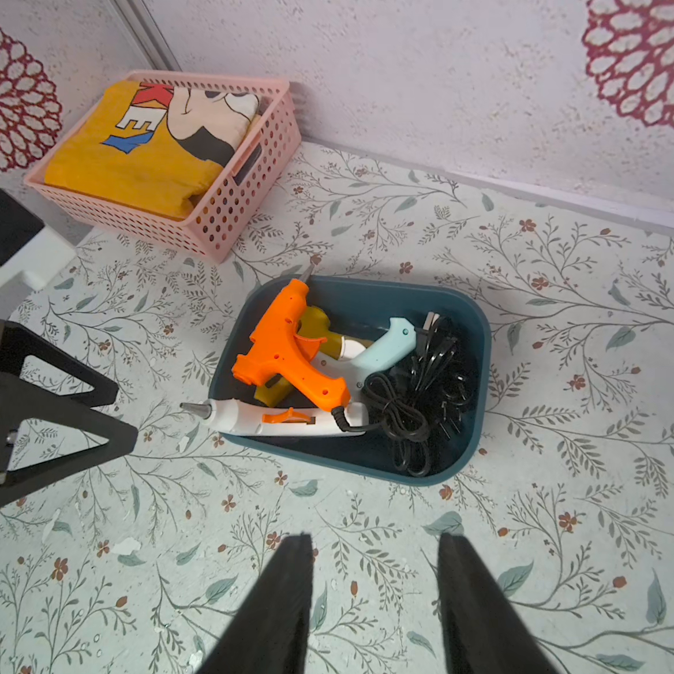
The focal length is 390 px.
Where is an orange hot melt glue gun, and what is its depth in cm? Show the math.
Pixel: (283, 352)
Opposite edges: (235, 363), (322, 337)
Span in pixels = √((322 − 235)² + (363 − 337)²) = 91 px
Physical span ≈ 8.1 cm
Depth = focal length × physical span ÷ span in pixels = 390 × 8.1 ÷ 91 = 34.7 cm
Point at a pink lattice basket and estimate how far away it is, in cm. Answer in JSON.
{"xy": [206, 234], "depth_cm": 48.7}
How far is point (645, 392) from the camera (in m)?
0.35
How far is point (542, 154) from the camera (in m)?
0.46
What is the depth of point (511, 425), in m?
0.36
